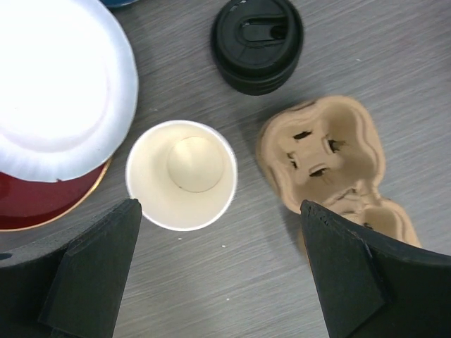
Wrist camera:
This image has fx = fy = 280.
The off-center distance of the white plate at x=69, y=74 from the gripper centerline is 17 cm to the left.
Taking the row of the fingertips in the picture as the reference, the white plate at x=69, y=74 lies above it.
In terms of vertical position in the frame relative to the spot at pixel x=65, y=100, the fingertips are further down.
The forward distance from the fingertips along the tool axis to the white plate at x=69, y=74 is 20 cm.
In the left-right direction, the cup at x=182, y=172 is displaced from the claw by 5 cm to the left.
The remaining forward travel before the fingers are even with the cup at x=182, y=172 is 12 cm.
